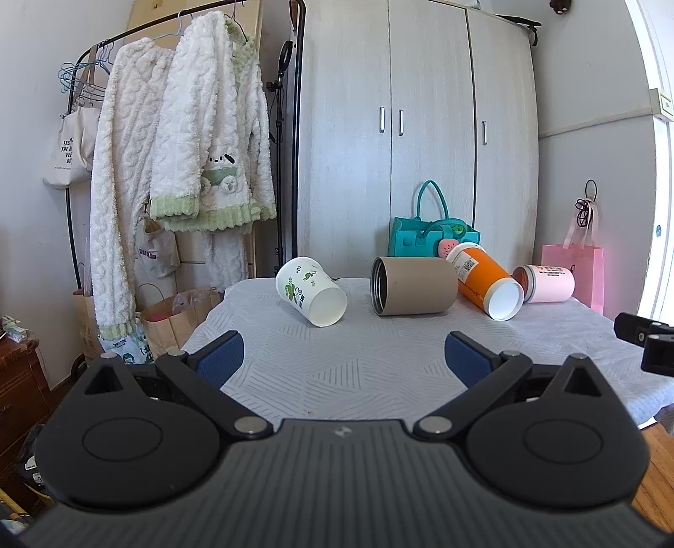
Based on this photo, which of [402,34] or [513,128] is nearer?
[402,34]

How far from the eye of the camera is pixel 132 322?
75.4cm

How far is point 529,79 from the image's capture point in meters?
1.05

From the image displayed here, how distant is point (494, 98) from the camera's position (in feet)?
3.47

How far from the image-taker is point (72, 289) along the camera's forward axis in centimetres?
95.7

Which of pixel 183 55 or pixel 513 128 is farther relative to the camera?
pixel 513 128

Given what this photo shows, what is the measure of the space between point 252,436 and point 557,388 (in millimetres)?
76

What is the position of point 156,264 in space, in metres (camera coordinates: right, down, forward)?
(-0.754, 0.012, 1.132)

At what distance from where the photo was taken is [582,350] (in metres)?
0.28

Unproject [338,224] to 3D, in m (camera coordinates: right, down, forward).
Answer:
(-0.005, -0.131, 1.108)

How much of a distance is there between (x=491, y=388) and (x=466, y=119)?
1.24m

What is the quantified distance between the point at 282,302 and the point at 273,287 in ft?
0.21

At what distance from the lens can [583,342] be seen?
0.977 feet

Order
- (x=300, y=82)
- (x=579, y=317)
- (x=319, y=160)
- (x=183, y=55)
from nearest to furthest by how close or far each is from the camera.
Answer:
(x=579, y=317), (x=183, y=55), (x=300, y=82), (x=319, y=160)

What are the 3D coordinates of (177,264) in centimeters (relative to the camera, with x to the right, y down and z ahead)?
(-68.3, 1.5, 120.2)

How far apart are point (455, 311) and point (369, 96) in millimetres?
898

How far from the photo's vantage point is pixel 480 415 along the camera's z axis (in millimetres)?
60

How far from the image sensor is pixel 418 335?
34.2 centimetres

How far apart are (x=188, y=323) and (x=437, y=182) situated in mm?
1008

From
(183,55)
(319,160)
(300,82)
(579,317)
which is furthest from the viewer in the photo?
(319,160)

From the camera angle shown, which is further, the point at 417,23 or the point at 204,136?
the point at 417,23

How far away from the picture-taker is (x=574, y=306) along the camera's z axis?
0.42 meters

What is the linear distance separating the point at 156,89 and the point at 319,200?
26.33 inches
